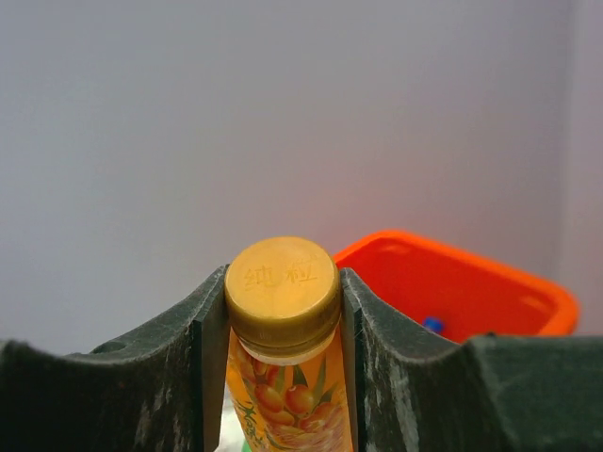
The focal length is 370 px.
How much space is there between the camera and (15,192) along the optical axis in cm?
59.7

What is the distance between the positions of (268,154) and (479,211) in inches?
14.88

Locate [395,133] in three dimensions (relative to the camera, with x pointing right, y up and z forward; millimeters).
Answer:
(143, 151, 582)

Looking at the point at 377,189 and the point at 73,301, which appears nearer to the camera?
the point at 377,189

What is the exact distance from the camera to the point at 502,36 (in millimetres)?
524

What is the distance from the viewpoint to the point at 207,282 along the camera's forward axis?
12.9cm

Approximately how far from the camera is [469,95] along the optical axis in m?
0.560

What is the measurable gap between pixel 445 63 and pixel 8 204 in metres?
0.730

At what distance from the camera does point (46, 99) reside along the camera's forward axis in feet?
1.745

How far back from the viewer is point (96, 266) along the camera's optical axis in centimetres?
66.2

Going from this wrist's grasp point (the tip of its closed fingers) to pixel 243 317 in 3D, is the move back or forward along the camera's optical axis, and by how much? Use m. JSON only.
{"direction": "back", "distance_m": 0.034}

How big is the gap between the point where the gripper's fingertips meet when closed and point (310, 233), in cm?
50.4

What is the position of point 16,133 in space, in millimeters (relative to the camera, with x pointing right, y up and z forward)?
(-438, 145, 554)

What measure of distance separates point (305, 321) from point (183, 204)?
1.803ft

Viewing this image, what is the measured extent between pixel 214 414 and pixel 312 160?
1.707 feet

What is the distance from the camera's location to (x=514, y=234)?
66.6cm

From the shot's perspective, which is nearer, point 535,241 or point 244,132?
point 244,132

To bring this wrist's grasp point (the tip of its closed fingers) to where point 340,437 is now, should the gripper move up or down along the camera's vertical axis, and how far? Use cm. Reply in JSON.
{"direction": "down", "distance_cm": 7.6}

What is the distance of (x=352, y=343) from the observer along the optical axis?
10.7cm

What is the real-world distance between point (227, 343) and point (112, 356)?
0.190 feet

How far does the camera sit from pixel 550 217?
2.143ft

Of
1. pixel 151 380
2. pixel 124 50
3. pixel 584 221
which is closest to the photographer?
pixel 151 380

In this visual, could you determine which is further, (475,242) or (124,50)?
(475,242)

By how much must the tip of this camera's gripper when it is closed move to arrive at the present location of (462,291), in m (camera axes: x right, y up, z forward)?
(0.221, -0.066, 0.354)

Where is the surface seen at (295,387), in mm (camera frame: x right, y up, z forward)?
(-3, -58, 134)

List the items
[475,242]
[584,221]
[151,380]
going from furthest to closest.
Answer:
1. [475,242]
2. [584,221]
3. [151,380]

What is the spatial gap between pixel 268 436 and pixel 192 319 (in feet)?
0.299
